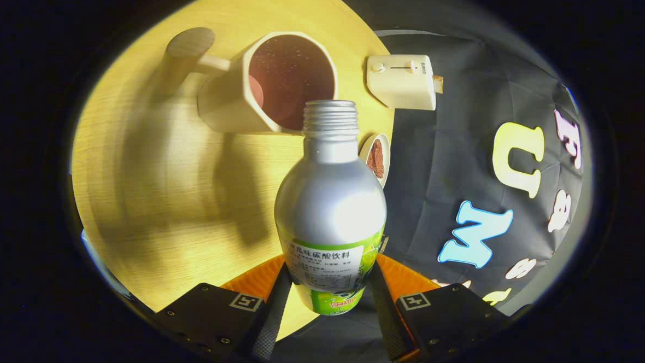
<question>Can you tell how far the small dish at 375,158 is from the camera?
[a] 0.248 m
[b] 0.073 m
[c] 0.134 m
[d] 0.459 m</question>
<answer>[d]</answer>
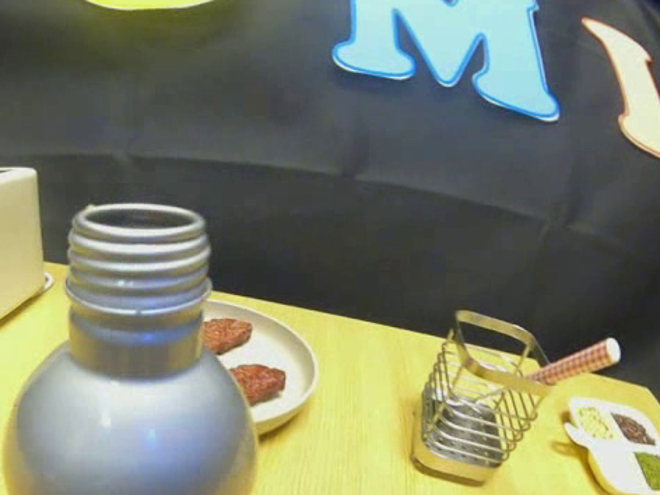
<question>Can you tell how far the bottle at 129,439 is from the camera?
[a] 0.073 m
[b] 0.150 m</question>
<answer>[a]</answer>
